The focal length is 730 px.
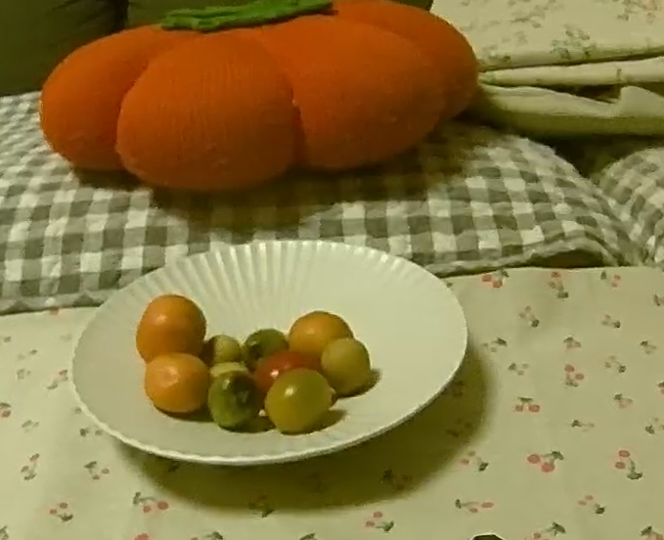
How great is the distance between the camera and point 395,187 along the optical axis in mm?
526

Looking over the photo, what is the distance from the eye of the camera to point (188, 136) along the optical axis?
47.1 cm

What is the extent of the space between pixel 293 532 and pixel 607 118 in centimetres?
47.6

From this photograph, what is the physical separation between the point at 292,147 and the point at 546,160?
0.223m

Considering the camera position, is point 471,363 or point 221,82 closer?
point 471,363

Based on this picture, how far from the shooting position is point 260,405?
13.66 inches

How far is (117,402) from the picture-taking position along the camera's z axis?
0.349 m

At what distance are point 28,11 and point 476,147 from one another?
0.677 metres

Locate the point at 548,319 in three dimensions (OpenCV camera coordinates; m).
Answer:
(0.134, 0.028, 0.439)

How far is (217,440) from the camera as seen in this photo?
0.323 metres

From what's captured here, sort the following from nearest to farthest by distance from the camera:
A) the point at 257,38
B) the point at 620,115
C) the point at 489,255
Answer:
the point at 489,255
the point at 257,38
the point at 620,115

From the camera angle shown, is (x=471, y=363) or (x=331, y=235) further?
(x=331, y=235)

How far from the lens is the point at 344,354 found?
1.204 ft

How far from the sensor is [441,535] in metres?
0.298

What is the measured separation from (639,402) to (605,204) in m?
0.210

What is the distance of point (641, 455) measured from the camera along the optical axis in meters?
0.331

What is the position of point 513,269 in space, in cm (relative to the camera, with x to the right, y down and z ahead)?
(11.7, -0.2, 46.1)
